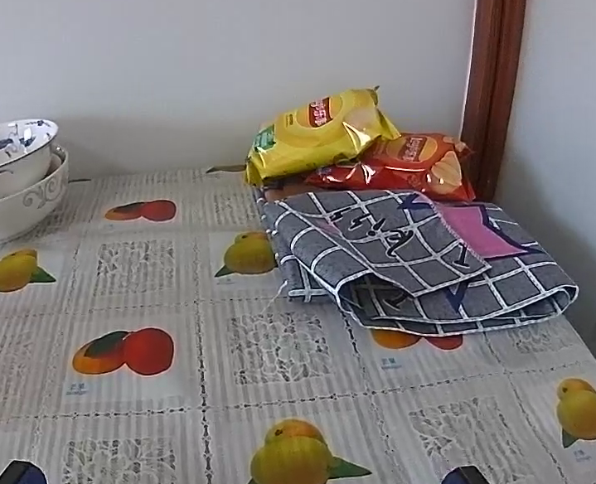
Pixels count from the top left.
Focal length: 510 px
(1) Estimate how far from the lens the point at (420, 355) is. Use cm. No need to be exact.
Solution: 40 cm.
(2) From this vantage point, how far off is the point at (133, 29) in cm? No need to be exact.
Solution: 60 cm.
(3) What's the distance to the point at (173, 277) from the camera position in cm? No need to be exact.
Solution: 47 cm.
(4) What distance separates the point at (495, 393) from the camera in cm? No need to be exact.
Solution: 37 cm.
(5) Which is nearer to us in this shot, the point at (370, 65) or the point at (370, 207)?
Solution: The point at (370, 207).
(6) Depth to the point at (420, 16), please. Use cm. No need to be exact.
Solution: 68 cm.
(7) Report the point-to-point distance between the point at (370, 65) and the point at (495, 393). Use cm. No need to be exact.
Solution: 50 cm.
